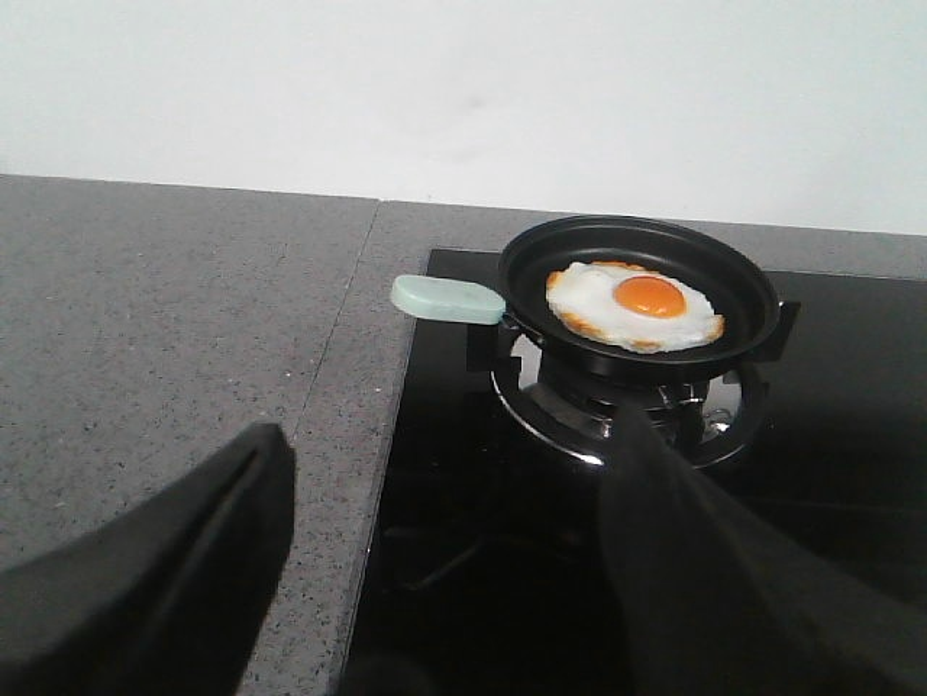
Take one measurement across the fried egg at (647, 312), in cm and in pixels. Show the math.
Actual size ≈ 10.8 cm
Opposite edges: (546, 283), (721, 333)
Apparent size = √((721 − 546)² + (333 − 283)²) = 182 px
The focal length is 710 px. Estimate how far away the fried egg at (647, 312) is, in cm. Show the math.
Depth = focal length × actual size ÷ apparent size = 710 × 10.8 ÷ 182 = 42.1 cm
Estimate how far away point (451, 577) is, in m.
0.353
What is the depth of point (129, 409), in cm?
44.9
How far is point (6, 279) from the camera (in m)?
0.569
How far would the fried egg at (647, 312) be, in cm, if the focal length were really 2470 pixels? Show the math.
Depth = focal length × actual size ÷ apparent size = 2470 × 10.8 ÷ 182 = 146.6 cm
